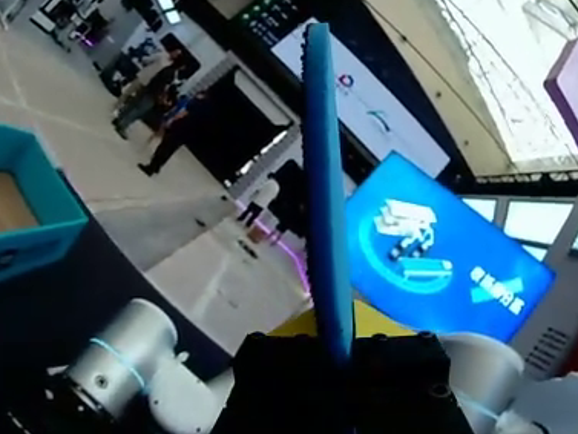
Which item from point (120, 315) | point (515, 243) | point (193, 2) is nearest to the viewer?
point (120, 315)

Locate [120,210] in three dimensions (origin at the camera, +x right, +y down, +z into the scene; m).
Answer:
(-1.723, -0.015, 2.988)

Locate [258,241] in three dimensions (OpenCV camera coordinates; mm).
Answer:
(-672, 537, 7052)

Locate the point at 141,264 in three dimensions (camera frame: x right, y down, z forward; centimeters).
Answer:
(-128.2, 43.3, 259.7)

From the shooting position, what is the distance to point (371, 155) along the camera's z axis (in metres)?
6.84

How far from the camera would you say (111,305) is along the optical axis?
71.9 cm

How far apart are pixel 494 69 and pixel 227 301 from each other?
5749 mm

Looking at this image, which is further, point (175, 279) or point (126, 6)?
point (126, 6)

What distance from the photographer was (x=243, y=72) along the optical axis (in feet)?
21.48

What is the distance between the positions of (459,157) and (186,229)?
5.68 m

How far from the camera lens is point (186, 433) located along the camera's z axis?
346 mm

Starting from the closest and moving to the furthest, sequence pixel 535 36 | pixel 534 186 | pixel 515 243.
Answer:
1. pixel 515 243
2. pixel 535 36
3. pixel 534 186

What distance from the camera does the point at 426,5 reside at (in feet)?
16.14

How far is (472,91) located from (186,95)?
5.89 m

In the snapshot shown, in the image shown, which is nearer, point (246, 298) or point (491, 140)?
point (246, 298)

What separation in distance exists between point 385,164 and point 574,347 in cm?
212.2

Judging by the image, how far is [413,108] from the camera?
20.847 ft

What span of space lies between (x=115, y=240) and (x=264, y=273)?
3281 mm

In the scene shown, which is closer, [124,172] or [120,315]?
[120,315]

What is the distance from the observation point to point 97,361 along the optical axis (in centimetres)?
33.8

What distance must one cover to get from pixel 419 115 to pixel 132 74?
20.114ft

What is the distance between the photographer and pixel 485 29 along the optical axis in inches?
169.07

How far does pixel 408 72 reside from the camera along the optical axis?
600.0 centimetres
